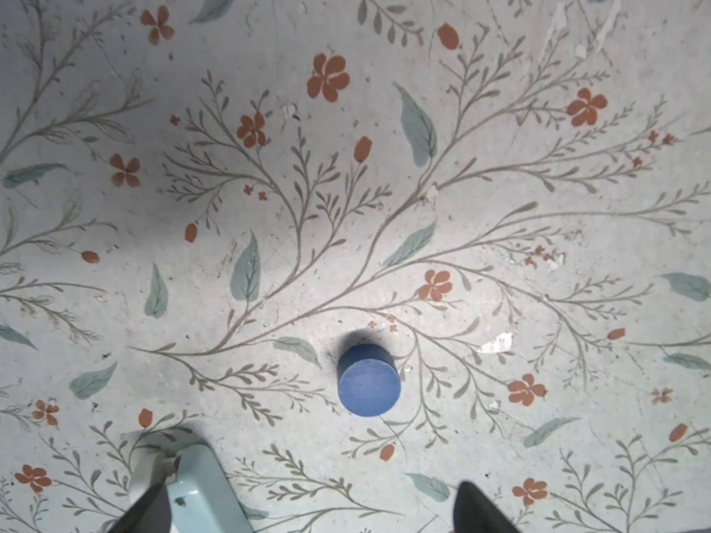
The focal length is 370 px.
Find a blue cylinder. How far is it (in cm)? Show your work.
Pixel: (370, 383)
Opposite edges: (338, 381), (400, 379)
Apparent size = sqrt((400 - 338)^2 + (381 - 379)^2) = 62 px
Real size ≈ 2.9 cm
Depth = focal length * real size / apparent size = 370 * 2.9 / 62 = 17.3 cm
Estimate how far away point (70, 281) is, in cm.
17.7
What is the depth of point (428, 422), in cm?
19.9
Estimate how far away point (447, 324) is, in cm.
18.1
